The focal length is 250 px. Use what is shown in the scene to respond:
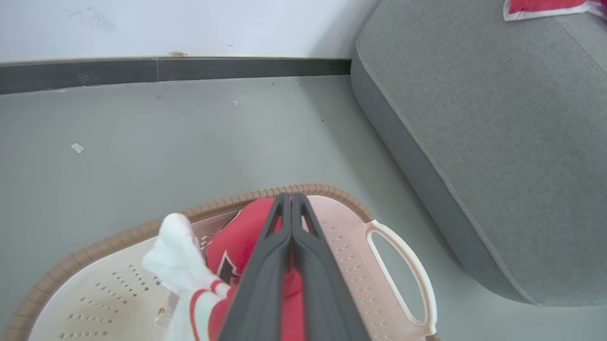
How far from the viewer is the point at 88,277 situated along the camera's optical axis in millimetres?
151

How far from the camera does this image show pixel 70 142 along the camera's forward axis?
293 mm

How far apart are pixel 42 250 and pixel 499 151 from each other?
54.7 centimetres

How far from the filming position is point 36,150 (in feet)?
0.895

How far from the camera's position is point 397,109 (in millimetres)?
436

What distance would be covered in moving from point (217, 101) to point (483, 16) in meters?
0.398

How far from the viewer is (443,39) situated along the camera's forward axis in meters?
0.349

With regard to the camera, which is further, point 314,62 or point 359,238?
point 314,62

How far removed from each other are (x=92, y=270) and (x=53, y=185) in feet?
0.645

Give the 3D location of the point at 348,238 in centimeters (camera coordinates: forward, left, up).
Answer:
(24.8, -4.5, -6.7)

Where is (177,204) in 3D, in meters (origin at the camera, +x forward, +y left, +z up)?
(0.314, 0.162, -0.044)

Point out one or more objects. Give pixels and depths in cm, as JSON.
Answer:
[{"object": "grey seat", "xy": [505, 142], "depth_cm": 31.9}]

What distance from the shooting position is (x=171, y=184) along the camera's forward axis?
32.2 centimetres

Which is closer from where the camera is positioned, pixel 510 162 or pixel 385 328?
pixel 385 328

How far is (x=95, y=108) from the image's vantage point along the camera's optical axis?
0.322 metres

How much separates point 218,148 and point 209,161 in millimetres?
27

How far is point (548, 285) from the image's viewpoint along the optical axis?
317 millimetres

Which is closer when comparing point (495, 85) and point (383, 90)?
point (495, 85)
